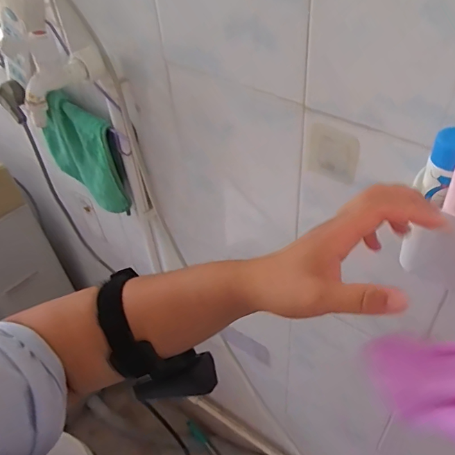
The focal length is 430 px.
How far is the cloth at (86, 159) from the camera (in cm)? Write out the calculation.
Opposite edges: (64, 92), (101, 208)
Actual size ≈ 19.3 cm
Apparent size = sqrt((101 - 64)^2 + (208 - 92)^2) = 122 px
Distance from the camera = focal length * actual size / apparent size = 430 * 19.3 / 122 = 68.0 cm
